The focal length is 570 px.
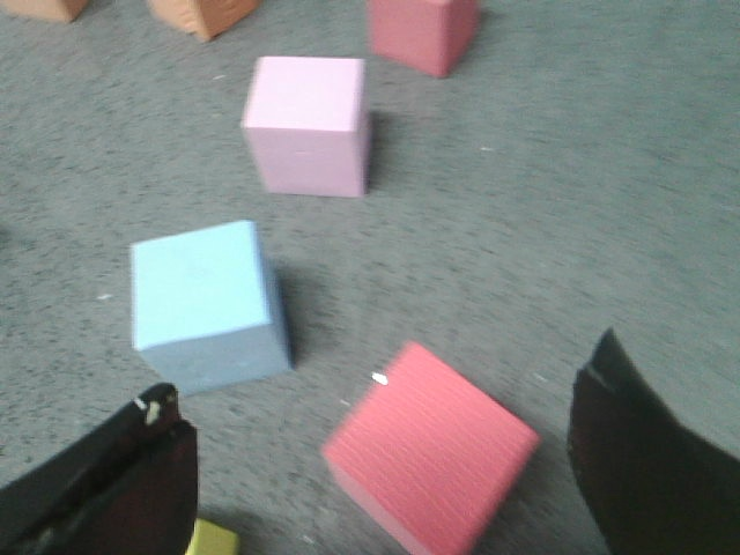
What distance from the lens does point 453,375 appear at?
238mm

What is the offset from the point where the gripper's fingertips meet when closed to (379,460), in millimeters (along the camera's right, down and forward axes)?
(2, 44, 105)

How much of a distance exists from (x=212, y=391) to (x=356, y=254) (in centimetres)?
11.3

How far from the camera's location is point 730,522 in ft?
0.219

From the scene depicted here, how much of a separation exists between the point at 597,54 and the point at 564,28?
0.037 metres

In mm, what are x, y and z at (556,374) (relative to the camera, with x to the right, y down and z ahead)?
(100, 58, 300)

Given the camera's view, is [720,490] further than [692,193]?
No

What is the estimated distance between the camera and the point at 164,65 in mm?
443

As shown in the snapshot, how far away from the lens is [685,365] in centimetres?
30.0

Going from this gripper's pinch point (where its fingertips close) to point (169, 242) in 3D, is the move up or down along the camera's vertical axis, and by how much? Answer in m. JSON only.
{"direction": "up", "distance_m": 0.043}

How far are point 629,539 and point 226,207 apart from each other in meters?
0.316

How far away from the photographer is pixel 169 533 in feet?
0.345

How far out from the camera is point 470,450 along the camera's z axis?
0.222 metres

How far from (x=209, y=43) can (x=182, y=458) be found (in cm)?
41.3

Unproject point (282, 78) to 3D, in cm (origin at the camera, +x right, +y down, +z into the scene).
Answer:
(-5.0, -11.1, 34.1)

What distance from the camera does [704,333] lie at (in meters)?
0.309

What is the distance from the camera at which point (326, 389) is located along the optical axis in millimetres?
300

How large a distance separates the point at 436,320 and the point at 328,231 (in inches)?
3.50

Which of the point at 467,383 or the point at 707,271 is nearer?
the point at 467,383

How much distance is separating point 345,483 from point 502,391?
0.098 meters

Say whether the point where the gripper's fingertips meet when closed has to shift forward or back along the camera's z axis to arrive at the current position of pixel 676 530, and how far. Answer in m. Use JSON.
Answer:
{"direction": "back", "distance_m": 0.038}

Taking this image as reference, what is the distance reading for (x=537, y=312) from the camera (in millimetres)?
319

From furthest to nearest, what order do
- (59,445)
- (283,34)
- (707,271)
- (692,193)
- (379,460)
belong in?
(283,34) → (692,193) → (707,271) → (59,445) → (379,460)

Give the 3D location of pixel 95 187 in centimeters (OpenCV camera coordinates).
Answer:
(-18.0, -5.0, 38.0)

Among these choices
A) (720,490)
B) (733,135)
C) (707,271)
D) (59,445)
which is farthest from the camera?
(733,135)

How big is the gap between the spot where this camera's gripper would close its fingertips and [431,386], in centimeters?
12.3
